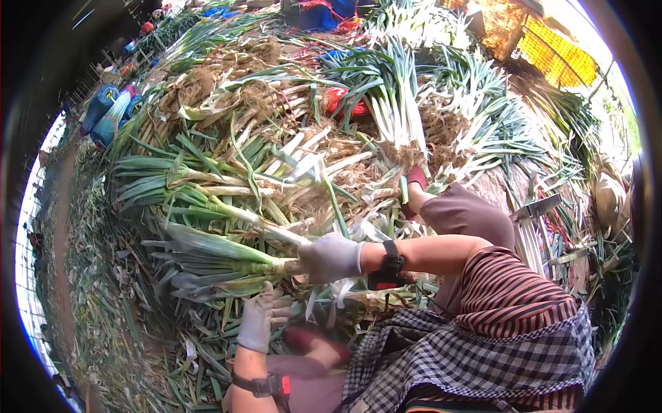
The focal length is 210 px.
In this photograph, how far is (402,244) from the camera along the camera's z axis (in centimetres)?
34.7

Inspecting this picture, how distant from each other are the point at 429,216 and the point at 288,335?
65.7 centimetres

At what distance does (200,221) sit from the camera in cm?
62.9

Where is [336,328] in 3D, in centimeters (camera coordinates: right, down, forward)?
(4.3, 45.5, 68.8)

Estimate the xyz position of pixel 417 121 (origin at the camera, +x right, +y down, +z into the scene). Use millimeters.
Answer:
(430, -393, 858)

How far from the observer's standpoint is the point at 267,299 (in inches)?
13.04

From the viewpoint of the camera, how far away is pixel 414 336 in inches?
15.53

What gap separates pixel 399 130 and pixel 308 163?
45.1 centimetres

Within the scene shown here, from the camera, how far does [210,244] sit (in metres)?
0.410

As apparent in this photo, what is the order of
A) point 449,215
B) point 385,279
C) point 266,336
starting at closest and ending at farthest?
point 266,336
point 385,279
point 449,215

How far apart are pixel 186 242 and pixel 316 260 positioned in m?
0.330

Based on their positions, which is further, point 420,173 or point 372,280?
point 420,173

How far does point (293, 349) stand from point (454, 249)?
0.714 metres

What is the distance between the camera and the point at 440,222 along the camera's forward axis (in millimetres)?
536

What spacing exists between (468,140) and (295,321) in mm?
1120

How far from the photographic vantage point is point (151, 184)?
0.590m

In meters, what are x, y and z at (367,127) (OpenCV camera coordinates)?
(0.207, -0.383, 0.965)

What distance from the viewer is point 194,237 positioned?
1.374 ft

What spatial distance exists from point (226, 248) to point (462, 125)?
1025 millimetres

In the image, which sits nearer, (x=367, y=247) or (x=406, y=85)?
(x=367, y=247)

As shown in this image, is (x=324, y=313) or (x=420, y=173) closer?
(x=324, y=313)

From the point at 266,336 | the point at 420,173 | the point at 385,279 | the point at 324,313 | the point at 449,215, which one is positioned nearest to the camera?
the point at 266,336

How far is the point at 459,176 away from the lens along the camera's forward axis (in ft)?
2.698
